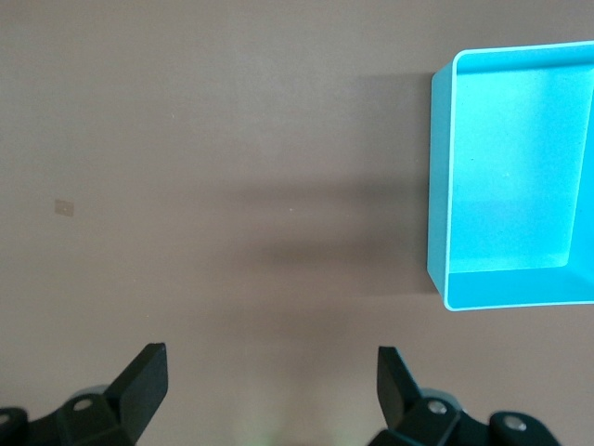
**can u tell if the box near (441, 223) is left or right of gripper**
right

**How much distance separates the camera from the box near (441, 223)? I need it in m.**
0.48 m

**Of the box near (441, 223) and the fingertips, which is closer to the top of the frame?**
the box near (441, 223)

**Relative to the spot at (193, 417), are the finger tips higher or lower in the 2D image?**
higher

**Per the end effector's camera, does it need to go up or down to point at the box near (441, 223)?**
up

